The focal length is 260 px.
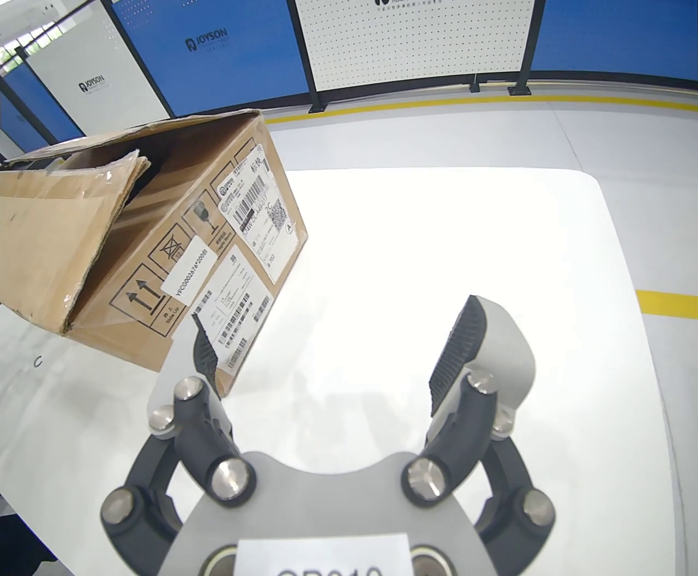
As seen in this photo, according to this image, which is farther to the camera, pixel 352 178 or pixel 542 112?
pixel 542 112

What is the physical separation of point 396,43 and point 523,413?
2.322 meters

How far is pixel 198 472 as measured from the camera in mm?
62

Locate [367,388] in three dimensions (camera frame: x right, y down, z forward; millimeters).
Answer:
(27, 95, 248)

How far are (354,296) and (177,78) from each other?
305.5 cm

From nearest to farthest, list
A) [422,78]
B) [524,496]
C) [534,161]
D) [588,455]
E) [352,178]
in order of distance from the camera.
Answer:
[524,496] < [588,455] < [352,178] < [534,161] < [422,78]

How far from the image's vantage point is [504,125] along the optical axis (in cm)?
150.6

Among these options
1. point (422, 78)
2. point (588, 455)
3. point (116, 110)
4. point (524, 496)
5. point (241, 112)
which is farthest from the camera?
point (116, 110)

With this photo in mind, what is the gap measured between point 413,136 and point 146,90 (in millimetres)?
2463

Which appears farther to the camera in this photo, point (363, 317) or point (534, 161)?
point (534, 161)

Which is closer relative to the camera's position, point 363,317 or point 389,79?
point 363,317

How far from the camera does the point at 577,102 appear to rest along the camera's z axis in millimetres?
1502

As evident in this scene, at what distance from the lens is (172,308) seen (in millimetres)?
204

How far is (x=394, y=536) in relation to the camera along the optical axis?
48 mm

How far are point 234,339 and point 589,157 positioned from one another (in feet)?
6.006

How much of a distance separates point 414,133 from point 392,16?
0.789m

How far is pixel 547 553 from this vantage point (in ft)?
0.520

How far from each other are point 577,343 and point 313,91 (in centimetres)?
249.5

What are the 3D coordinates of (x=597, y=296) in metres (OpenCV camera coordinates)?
(0.255, 0.007, 0.241)

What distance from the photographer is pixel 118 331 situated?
0.170 m

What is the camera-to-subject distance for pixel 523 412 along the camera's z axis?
0.209 m

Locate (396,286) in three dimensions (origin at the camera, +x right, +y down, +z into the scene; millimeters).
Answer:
(65, 0, 299)

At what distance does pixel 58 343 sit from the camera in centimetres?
36.3
